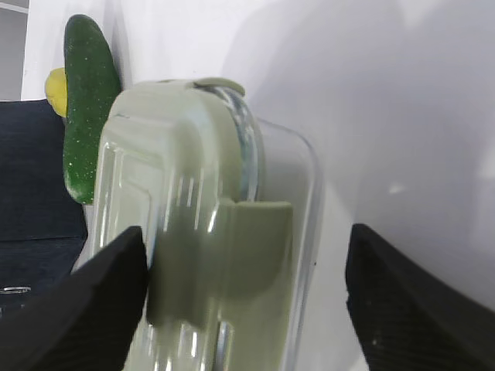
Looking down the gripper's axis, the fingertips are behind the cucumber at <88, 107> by 19.2 cm.
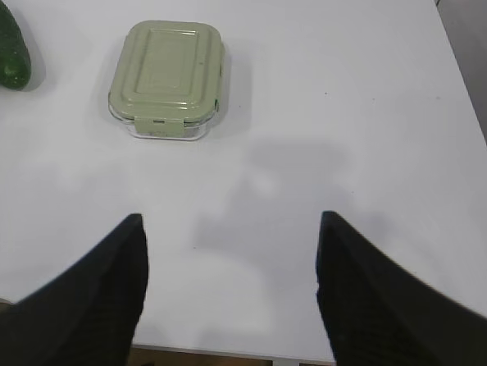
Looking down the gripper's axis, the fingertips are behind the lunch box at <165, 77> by 28.9 cm.
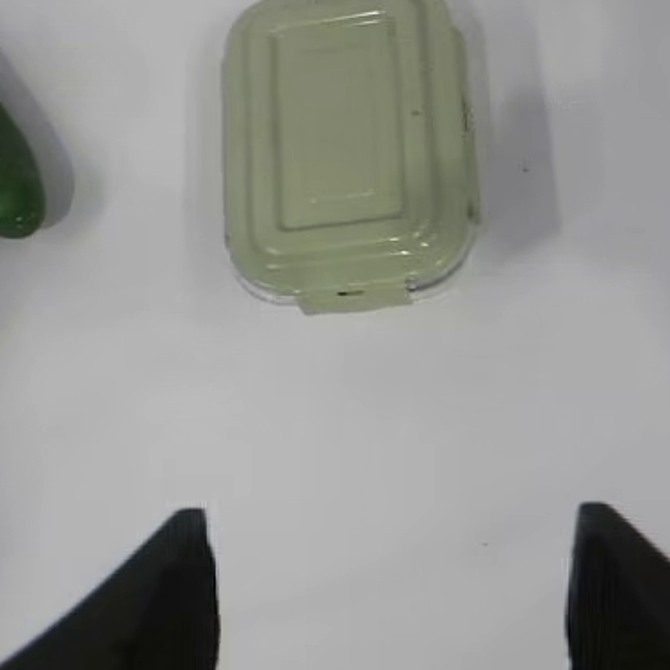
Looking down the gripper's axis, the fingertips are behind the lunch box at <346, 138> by 26.8 cm.
